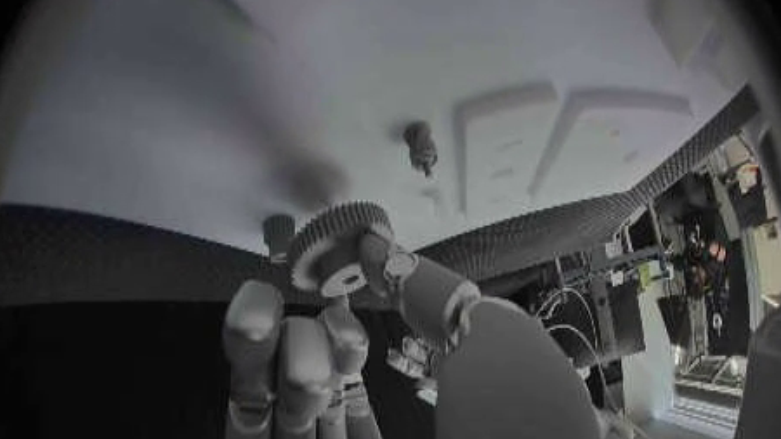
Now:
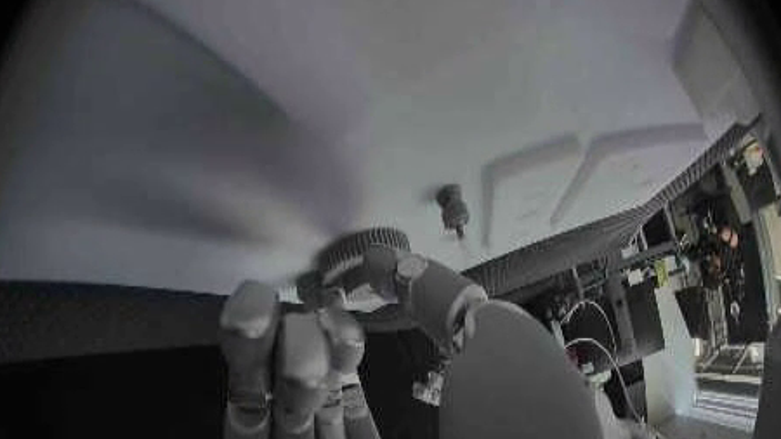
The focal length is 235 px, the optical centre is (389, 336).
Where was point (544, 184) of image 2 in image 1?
[519, 134]
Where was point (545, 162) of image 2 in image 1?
[519, 105]
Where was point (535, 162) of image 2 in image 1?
[508, 104]
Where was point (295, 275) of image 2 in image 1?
[262, 219]
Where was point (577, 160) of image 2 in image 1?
[553, 109]
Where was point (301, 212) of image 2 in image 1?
[264, 140]
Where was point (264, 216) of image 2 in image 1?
[227, 140]
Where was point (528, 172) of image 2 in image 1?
[500, 114]
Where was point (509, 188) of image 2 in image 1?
[481, 131]
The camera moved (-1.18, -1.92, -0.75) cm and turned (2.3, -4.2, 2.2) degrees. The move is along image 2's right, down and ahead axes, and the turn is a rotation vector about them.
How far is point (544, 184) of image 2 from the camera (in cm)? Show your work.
Same point in image 1: (519, 134)
Lens distortion: too large to triangulate
Depth ≈ 10.4 cm
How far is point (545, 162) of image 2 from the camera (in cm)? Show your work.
Same point in image 1: (519, 105)
Lens distortion: too large to triangulate
Depth ≈ 8.7 cm
